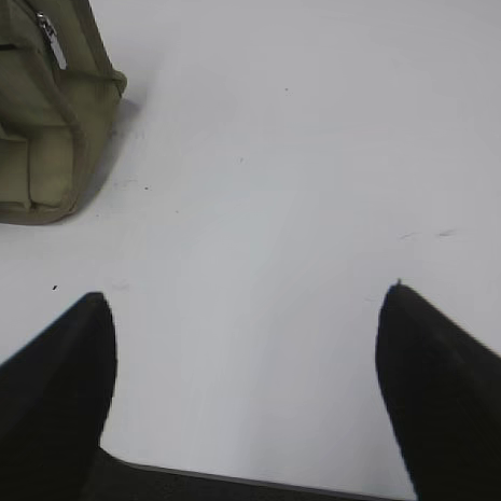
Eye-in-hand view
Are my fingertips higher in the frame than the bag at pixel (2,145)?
No
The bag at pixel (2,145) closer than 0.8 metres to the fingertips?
Yes
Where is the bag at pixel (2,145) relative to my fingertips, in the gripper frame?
Left: 0.174 metres, down: 0.037 metres, forward: 0.285 metres
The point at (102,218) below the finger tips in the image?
No
